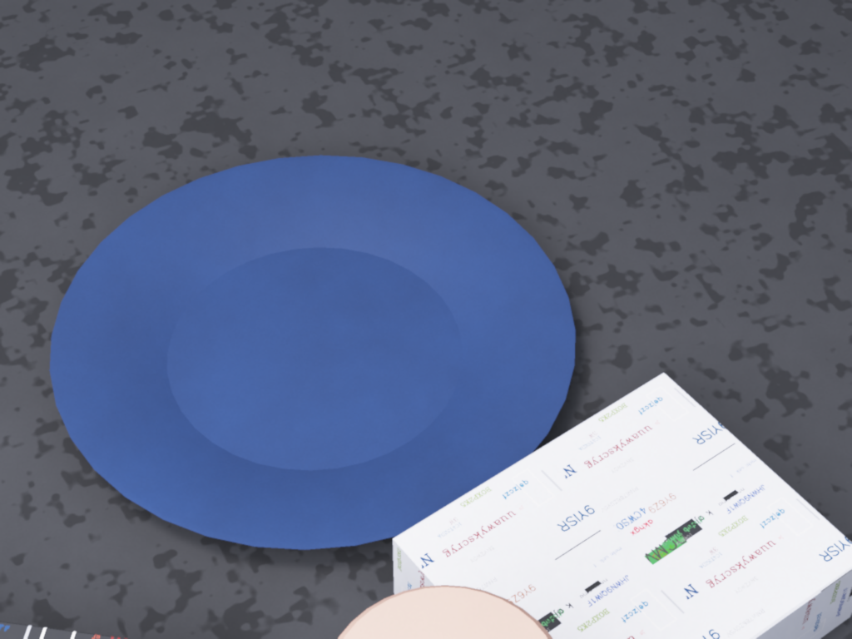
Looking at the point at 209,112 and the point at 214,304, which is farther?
the point at 209,112

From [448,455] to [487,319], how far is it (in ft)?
0.237

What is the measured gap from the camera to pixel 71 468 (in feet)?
2.231

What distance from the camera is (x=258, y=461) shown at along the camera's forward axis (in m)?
0.677

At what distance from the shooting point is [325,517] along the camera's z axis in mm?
649

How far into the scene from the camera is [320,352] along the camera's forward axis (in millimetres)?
714

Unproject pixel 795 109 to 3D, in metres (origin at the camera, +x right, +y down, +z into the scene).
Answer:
(0.167, -0.095, 0.816)

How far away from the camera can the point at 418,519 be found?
0.645 m

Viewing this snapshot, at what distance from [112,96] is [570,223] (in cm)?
22.0

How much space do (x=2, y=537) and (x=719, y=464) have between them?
260mm

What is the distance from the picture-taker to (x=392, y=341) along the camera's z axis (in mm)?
717

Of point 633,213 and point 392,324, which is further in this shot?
point 633,213

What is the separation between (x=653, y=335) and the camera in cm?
72.5

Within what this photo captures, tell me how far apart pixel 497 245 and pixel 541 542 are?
0.167m

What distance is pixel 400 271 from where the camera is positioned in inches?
29.25

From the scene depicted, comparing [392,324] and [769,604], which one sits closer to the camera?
[769,604]

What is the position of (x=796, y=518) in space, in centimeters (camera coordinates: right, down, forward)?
(12.7, 6.8, 61.8)

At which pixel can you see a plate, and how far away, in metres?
(311, 351), 0.714 metres
